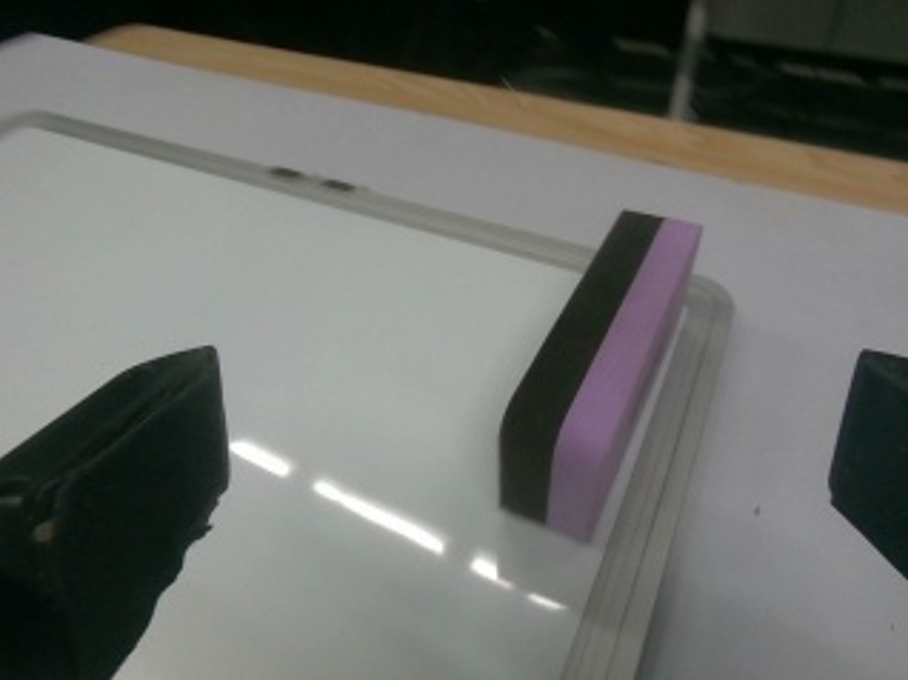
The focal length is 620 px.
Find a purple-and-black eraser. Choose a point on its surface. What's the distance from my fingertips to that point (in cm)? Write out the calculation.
Where the fingertips would meet: at (512, 384), depth: about 11.2 cm
Purple-and-black eraser: at (581, 392), depth: about 16.0 cm
Forward = object depth - fingertip depth = 16.0 - 11.2 = 4.8 cm
Right of the fingertips: about 2.2 cm
Down from the fingertips: about 0.6 cm
Distance = sqrt(forward^2 + right^2 + down^2) = sqrt(4.8^2 + 2.2^2 + 0.6^2) = 5.3 cm
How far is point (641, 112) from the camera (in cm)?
168.0
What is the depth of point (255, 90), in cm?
43.9
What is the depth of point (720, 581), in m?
0.180
